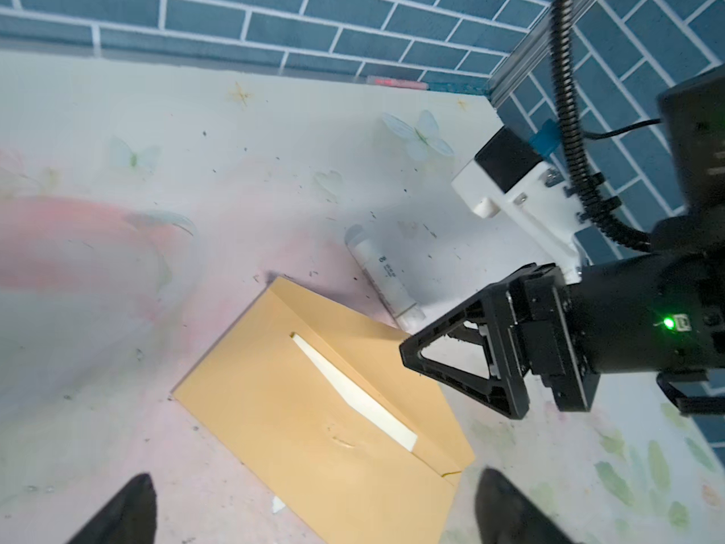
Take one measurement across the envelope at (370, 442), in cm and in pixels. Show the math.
Physical span ≈ 22.4 cm
Edge pixels: (240, 319), (447, 515)
Span in the image = √((447 − 240)² + (515 − 319)²) = 285 px
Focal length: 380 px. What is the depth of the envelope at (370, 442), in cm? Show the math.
Depth = focal length × physical span ÷ span in the image = 380 × 22.4 ÷ 285 = 29.9 cm
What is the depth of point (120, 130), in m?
0.351
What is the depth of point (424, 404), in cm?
34.6
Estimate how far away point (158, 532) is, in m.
0.234
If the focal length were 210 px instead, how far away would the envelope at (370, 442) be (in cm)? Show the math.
Depth = focal length × physical span ÷ span in the image = 210 × 22.4 ÷ 285 = 16.5 cm
